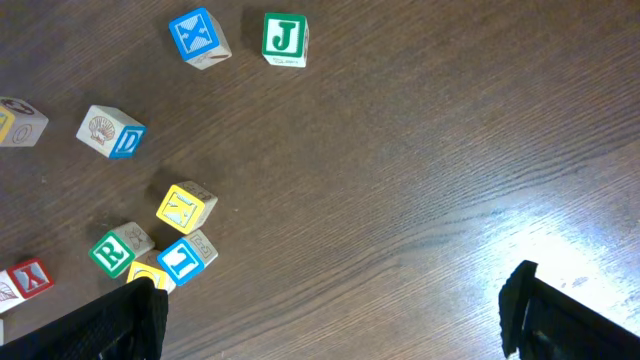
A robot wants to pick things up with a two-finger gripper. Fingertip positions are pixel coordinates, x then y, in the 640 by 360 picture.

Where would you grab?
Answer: [[94, 101], [143, 164]]

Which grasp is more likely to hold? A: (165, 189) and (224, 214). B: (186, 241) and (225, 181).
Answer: A

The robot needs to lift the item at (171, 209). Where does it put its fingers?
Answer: [[166, 187], [220, 219]]

